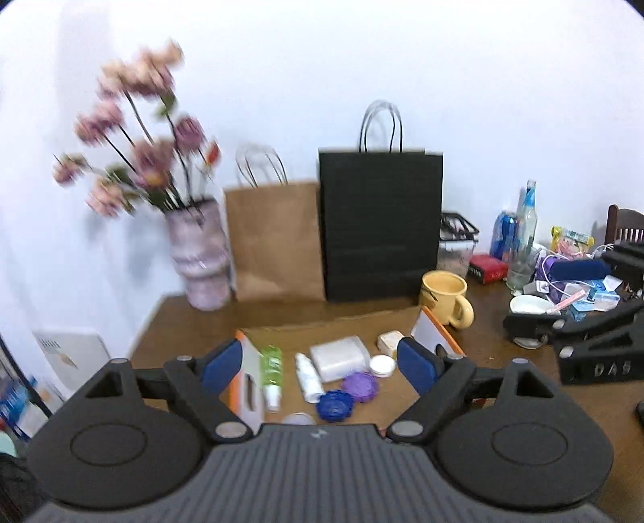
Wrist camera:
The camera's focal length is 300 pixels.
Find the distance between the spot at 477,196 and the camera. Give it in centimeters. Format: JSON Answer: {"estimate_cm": 72.0}
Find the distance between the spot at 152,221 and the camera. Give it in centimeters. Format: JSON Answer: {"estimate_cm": 68.1}
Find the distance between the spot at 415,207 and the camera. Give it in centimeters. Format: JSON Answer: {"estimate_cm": 60.3}
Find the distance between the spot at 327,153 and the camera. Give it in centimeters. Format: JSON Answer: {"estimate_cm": 55.9}
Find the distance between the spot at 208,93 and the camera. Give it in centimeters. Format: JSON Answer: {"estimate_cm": 56.1}
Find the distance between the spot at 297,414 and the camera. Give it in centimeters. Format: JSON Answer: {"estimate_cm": 40.2}
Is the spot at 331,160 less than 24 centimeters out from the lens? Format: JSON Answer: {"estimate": false}
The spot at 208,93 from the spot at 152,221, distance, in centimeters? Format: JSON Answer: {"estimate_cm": 34.8}
